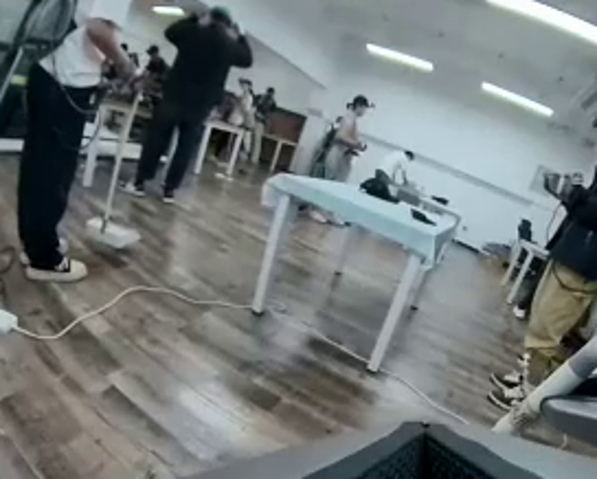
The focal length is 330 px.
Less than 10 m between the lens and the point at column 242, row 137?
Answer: Yes
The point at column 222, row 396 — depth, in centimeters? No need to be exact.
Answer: About 121 cm from the camera.
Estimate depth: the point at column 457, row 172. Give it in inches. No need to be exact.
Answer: The depth is 216 in.
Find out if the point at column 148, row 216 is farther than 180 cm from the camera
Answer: Yes
